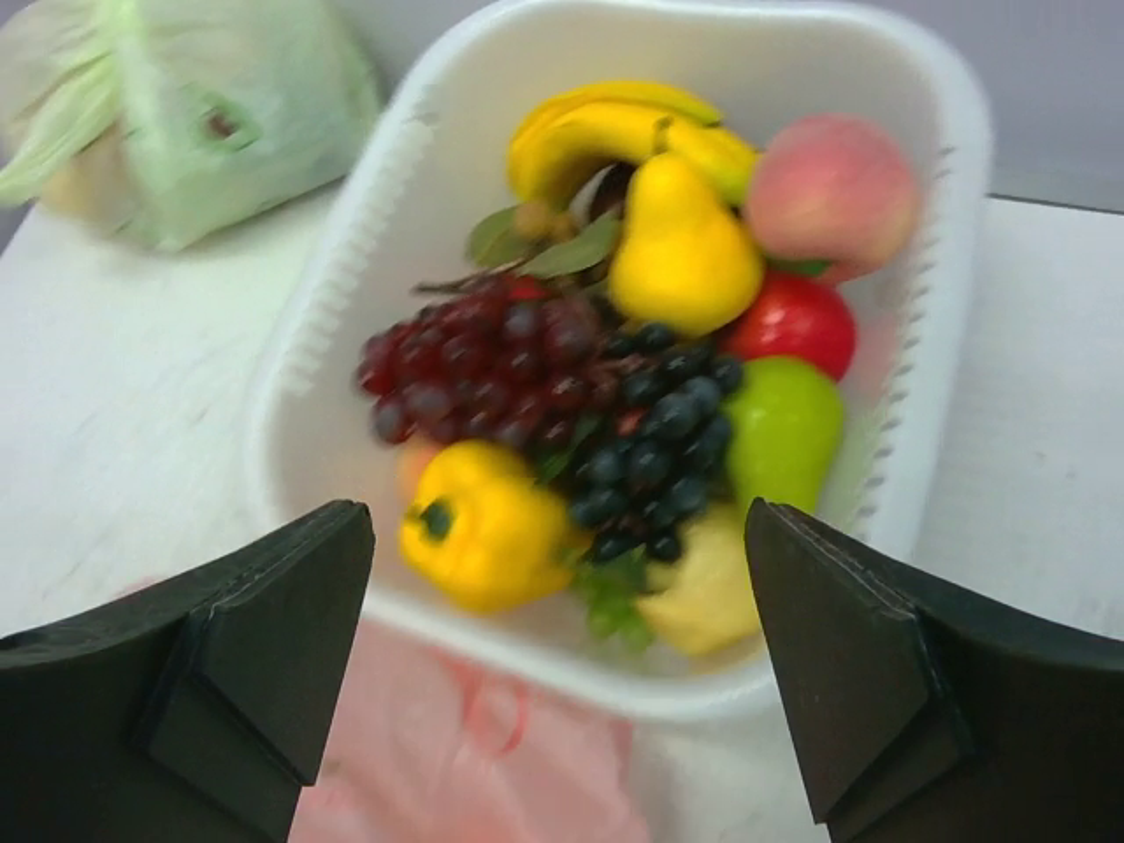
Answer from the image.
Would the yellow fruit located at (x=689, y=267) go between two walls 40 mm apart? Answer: no
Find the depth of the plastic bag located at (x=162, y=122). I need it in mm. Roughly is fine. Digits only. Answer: 473
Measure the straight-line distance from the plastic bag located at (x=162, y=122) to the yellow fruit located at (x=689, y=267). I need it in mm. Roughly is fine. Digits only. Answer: 391
